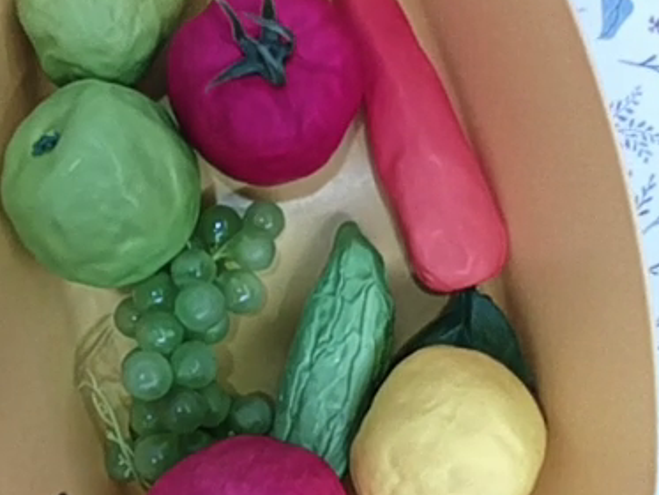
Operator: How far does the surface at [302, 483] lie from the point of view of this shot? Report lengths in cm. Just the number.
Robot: 18.2
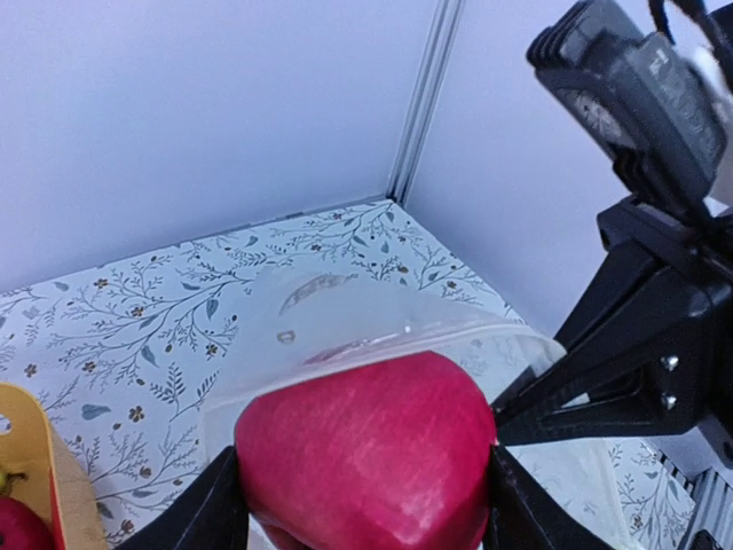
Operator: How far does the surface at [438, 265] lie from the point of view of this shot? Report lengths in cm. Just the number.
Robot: 57.9
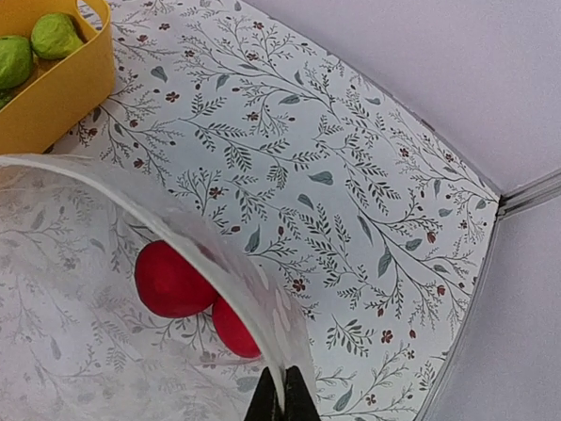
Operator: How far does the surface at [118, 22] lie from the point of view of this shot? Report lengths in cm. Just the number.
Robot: 39.4
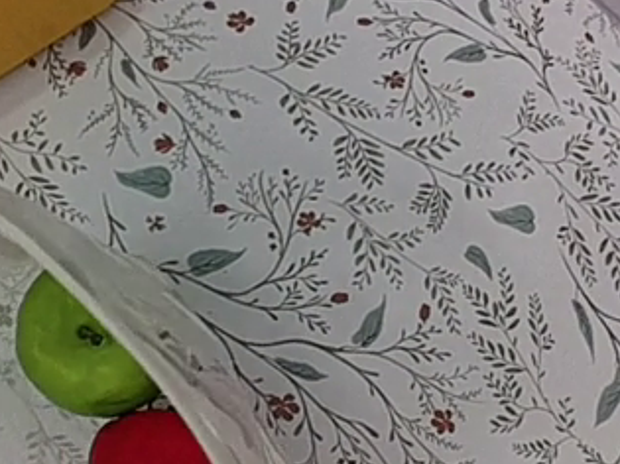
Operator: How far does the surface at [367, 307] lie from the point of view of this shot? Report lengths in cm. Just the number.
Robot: 37.7
